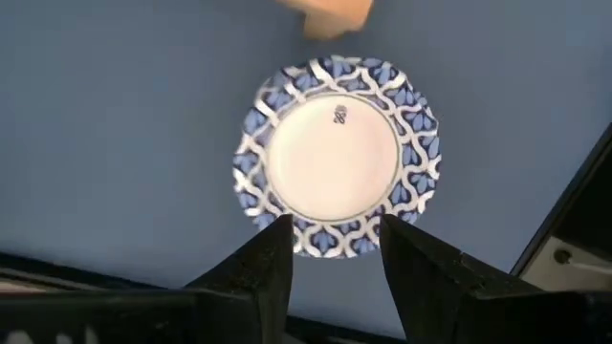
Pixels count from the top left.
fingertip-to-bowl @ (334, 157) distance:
18.5 centimetres.
